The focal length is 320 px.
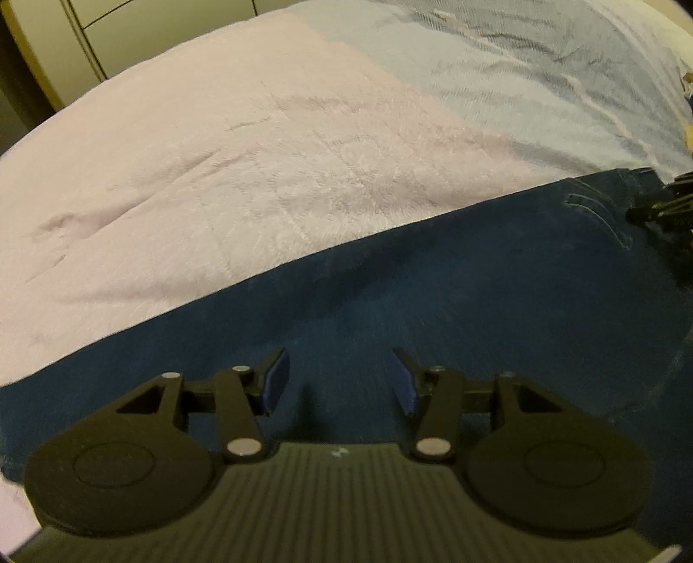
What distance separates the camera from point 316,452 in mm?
64

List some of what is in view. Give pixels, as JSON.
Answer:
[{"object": "pink fleecy blanket", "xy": [216, 173]}, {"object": "pale grey-blue rumpled cover", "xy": [541, 87]}]

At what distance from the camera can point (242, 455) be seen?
61mm
